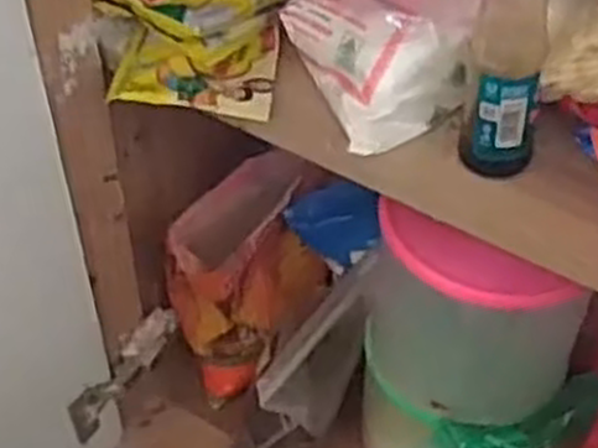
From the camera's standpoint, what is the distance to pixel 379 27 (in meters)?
0.535

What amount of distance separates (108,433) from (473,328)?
0.317m

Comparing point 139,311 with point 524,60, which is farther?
point 139,311

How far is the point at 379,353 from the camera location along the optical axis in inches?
27.84

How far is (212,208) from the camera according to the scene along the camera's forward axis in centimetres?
75.0

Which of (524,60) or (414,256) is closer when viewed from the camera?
(524,60)

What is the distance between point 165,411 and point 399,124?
42.0cm

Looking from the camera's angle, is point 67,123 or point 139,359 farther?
point 139,359

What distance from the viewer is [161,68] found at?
574 millimetres

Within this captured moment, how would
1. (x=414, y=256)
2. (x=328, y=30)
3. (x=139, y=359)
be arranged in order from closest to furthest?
(x=328, y=30)
(x=414, y=256)
(x=139, y=359)

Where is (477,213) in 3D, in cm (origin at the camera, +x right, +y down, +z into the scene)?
(9.8, -0.6, 53.3)

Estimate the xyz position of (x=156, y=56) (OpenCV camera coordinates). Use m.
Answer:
(-0.083, -0.099, 0.584)

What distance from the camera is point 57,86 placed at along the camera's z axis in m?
0.578

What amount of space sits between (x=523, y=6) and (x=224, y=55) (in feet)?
0.603

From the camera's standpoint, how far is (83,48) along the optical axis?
1.905ft

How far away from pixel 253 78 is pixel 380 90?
0.083 m

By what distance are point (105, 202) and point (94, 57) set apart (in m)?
0.115

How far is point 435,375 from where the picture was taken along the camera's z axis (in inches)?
26.67

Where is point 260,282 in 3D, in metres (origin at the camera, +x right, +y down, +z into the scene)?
(-0.031, 0.048, 0.824)

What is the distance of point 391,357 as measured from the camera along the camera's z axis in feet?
2.291

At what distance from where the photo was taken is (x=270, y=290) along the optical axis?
0.828 meters

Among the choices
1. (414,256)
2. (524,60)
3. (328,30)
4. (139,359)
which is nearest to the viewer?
(524,60)

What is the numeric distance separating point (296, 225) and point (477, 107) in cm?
28.2
